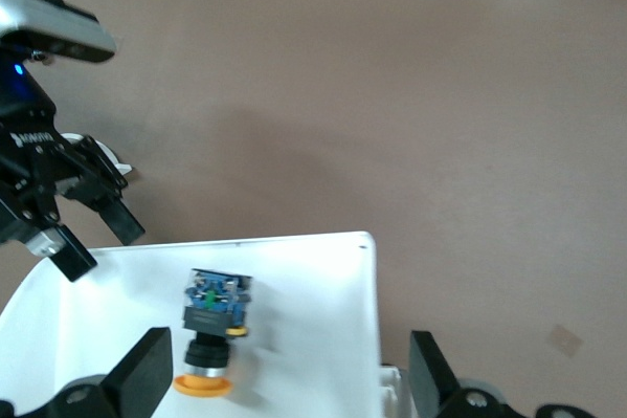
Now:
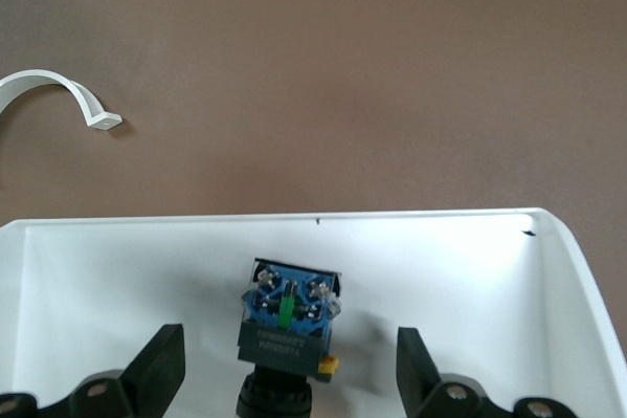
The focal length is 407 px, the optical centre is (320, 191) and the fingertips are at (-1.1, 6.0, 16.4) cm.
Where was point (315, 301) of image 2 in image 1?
[226, 292]
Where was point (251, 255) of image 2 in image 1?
[194, 266]
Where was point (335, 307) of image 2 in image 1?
[243, 296]
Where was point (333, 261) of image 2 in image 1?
[248, 269]
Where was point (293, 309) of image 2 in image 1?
[213, 297]
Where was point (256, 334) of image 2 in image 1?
[192, 312]
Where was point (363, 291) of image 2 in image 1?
[267, 290]
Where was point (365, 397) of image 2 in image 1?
[267, 354]
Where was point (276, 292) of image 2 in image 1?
[205, 288]
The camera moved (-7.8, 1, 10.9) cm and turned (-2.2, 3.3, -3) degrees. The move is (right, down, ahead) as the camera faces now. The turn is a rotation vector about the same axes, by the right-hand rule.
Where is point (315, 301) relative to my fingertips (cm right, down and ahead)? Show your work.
In image 1: (226, 292)
Lens distortion: small
With the camera's turn undone = (226, 292) rotated by (2.2, -3.3, 3) degrees = (197, 271)
Shift in x = 197 − 315 = -118 px
Pixels from centre = 197 − 320 = -123 px
Depth = (focal length × move right − pixels from centre × move ahead) / shift = (407 × (-7.8) − (-123) × 10.9) / (-118) = (-3174.6 − (-1340.7)) / (-118) = -1833.9 / (-118) = 15.5 cm
Right of the camera = (x − centre x) × depth / focal length = (315 − 320) × 15.5 / 407 = -0.2 cm
Down from the camera = (y − centre y) × depth / focal length = (301 − 191) × 15.5 / 407 = 4.2 cm
From the fingertips = (right, down, depth) − fingertips = (-0.2, 4.2, 15.5) − (-1.1, 6.0, 16.4) = (0.9, -1.8, -0.9) cm
Is that point where the fingertips would close? no
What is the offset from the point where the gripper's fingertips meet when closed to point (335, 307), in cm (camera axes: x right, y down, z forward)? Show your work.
In image 1: (243, 296)
Lens distortion: small
With the camera's turn undone = (243, 296) rotated by (2.2, -3.3, 3) degrees = (214, 276)
Shift in x = 214 − 335 = -121 px
Pixels from centre = 214 − 320 = -106 px
Depth = (focal length × move right − pixels from centre × move ahead) / shift = (407 × (-7.8) − (-106) × 10.9) / (-121) = (-3174.6 − (-1155.4)) / (-121) = -2019.2 / (-121) = 16.7 cm
Right of the camera = (x − centre x) × depth / focal length = (335 − 320) × 16.7 / 407 = 0.6 cm
Down from the camera = (y − centre y) × depth / focal length = (307 − 191) × 16.7 / 407 = 4.8 cm
From the fingertips = (right, down, depth) − fingertips = (0.6, 4.8, 16.7) − (-1.1, 6.0, 16.4) = (1.7, -1.2, 0.3) cm
Is that point where the fingertips would close? maybe
